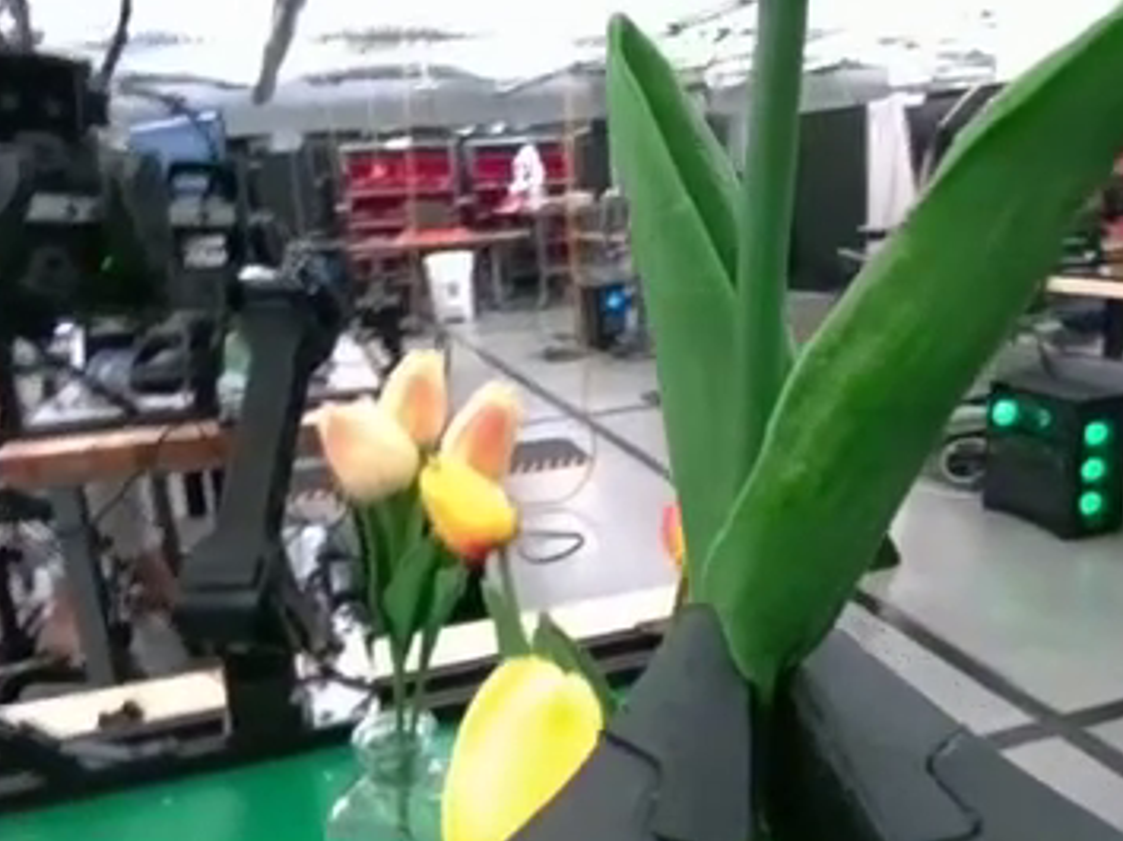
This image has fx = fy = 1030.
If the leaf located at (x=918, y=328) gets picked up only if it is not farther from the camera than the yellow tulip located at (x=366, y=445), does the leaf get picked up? yes
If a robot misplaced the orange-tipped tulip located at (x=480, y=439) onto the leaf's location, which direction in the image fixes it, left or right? left
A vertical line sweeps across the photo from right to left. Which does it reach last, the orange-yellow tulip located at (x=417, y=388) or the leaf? the orange-yellow tulip
